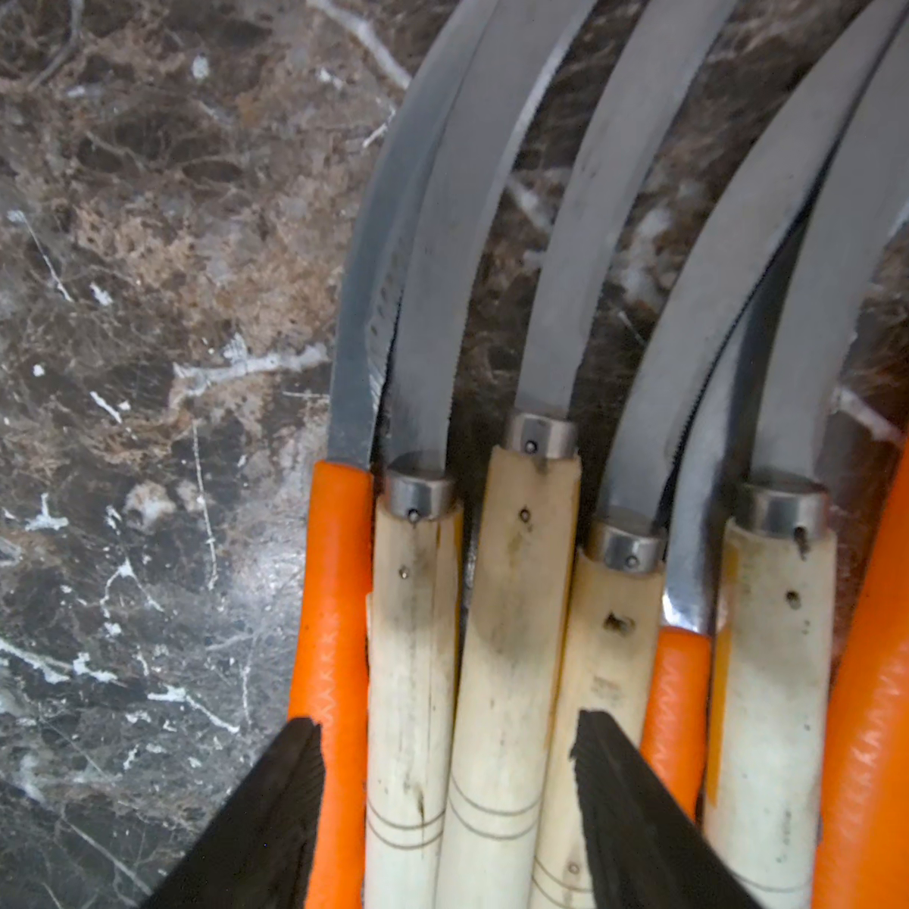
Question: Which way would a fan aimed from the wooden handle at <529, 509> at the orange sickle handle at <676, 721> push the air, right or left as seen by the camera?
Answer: right

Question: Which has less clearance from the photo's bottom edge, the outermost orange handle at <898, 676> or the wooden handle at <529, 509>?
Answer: the outermost orange handle

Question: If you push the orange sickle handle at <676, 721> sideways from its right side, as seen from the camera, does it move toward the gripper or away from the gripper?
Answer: toward the gripper

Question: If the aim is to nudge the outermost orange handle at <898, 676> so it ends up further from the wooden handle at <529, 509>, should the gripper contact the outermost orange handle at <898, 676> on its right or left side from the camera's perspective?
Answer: left

